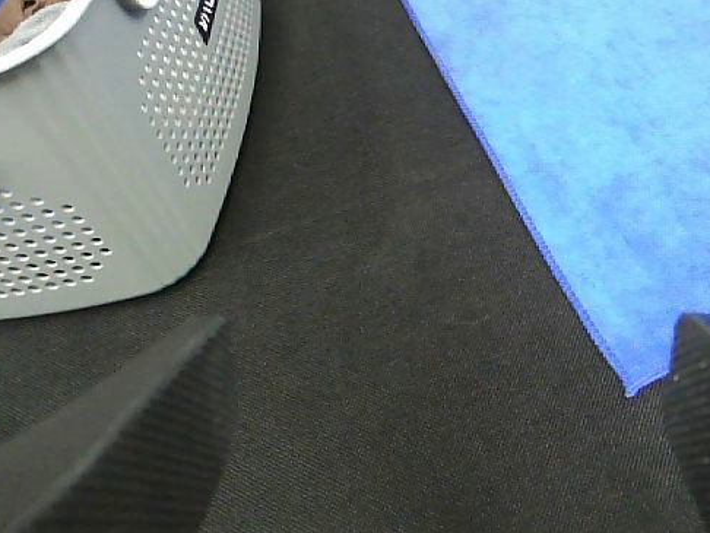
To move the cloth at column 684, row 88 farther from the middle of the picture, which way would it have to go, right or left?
right
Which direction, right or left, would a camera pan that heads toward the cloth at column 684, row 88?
right
